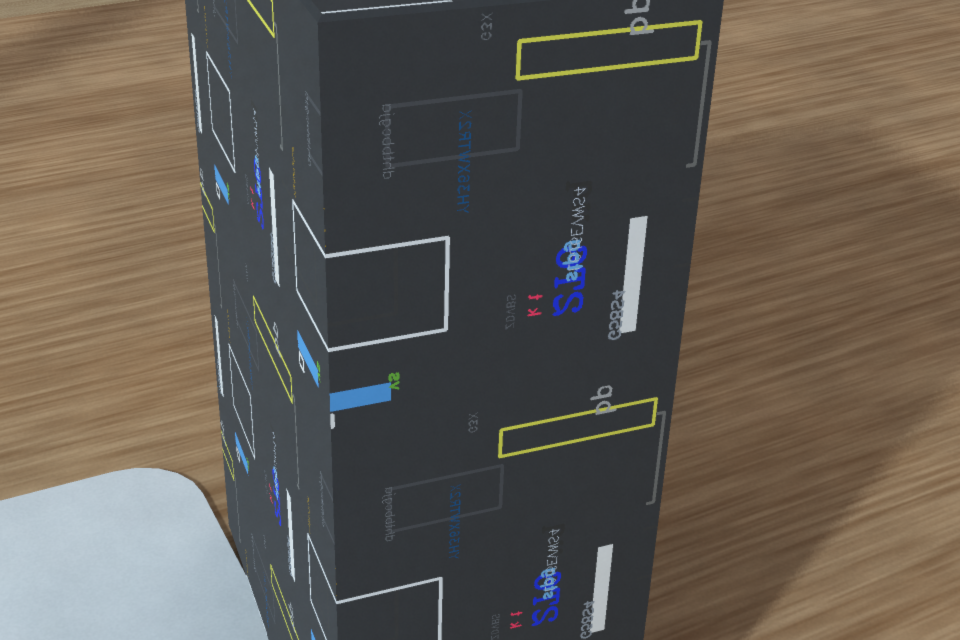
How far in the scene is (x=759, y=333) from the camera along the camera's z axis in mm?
412

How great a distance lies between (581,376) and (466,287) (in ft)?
0.089

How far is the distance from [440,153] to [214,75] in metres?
0.076

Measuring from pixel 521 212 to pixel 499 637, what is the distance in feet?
0.264

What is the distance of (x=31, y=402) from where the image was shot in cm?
37.1

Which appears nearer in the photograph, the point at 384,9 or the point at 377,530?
the point at 384,9

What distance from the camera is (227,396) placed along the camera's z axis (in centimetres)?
29.3

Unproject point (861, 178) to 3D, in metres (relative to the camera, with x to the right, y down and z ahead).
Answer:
(0.140, -0.052, 0.507)

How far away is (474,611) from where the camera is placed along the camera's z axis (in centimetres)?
22.8

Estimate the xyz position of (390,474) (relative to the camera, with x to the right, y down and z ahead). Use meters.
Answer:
(-0.013, 0.023, 0.207)

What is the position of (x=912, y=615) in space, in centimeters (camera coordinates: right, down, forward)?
(9.7, 6.7, 31.1)

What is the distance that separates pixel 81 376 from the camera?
38.2 centimetres

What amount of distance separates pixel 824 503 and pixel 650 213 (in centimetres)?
16.8

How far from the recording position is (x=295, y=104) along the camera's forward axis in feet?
0.609

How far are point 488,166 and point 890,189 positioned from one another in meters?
0.348

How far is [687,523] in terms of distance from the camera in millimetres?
336

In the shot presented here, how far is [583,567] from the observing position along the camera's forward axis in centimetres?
23.2

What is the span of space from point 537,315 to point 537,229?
14mm

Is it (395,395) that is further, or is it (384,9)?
(395,395)

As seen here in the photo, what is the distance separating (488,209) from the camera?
0.621 feet

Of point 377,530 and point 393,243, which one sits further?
point 377,530

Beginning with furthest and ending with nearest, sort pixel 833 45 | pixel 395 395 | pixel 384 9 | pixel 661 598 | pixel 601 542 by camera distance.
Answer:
pixel 833 45, pixel 661 598, pixel 601 542, pixel 395 395, pixel 384 9

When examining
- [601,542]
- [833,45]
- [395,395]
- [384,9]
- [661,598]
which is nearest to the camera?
[384,9]
